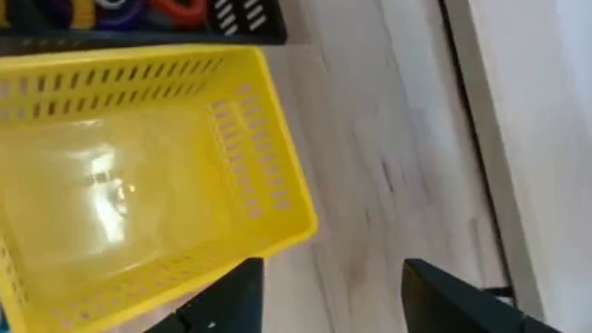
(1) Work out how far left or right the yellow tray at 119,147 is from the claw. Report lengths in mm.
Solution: Left: 107 millimetres
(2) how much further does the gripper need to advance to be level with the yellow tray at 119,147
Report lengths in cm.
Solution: 14.9 centimetres
